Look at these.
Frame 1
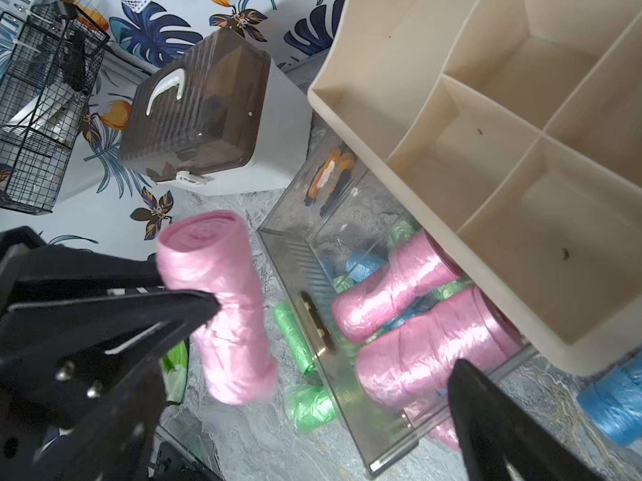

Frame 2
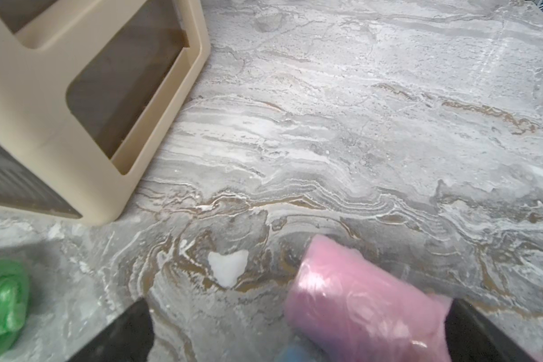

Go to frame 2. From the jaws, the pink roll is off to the right as seen in the photo.
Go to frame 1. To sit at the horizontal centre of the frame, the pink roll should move right.
